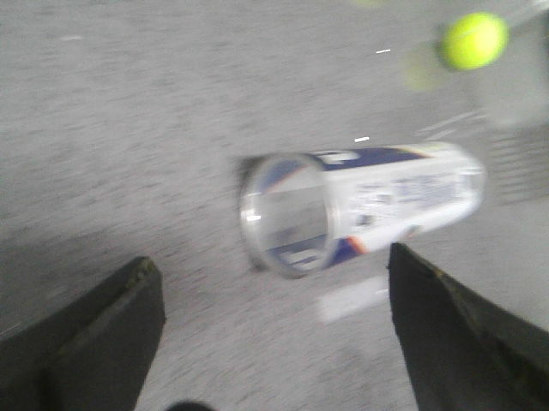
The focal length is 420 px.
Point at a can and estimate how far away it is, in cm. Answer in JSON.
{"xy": [338, 211], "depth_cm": 22.9}
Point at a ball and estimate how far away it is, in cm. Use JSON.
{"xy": [475, 40], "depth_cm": 49.9}
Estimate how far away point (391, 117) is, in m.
0.423
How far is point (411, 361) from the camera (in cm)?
10.1
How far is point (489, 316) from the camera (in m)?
0.077
